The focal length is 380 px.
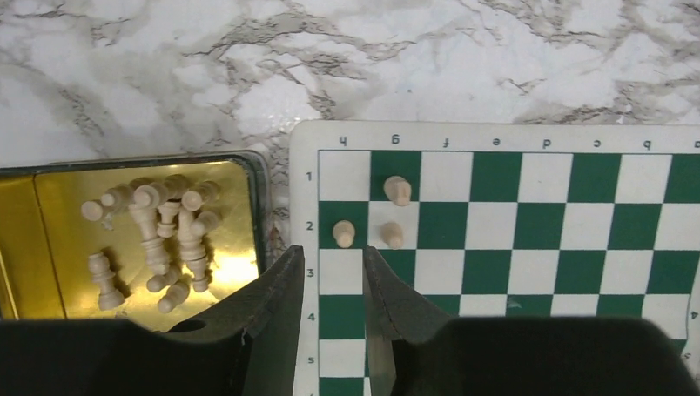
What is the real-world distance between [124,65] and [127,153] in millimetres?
61

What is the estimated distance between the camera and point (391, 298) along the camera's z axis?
0.090 metres

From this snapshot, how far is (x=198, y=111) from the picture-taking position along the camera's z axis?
0.878ft

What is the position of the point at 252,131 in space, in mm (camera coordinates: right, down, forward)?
(-69, -47, 270)

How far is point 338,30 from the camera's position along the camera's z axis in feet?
0.849

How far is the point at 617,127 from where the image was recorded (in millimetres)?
271

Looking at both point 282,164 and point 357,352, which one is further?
point 357,352

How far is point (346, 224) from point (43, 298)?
227mm

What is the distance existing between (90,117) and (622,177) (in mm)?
389

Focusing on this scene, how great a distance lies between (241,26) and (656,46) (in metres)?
0.288

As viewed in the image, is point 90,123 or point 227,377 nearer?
point 227,377

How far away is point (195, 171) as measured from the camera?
0.892ft

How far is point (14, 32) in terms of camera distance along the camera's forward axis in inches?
10.12

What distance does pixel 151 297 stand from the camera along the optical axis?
0.949 ft

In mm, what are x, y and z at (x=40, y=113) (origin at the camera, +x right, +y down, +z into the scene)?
(-220, -60, 267)

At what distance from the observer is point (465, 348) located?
33 mm

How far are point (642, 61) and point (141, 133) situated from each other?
35.8cm

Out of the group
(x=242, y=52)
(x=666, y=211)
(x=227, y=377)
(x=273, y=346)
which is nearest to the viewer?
(x=227, y=377)

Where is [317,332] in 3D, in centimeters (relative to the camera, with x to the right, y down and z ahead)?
(-2.6, 10.8, 29.8)

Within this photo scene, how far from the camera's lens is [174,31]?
0.258 metres

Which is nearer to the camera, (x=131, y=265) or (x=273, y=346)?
(x=273, y=346)

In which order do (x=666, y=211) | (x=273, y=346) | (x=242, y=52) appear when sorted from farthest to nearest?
(x=666, y=211), (x=242, y=52), (x=273, y=346)

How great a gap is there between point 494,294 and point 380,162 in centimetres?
13.9
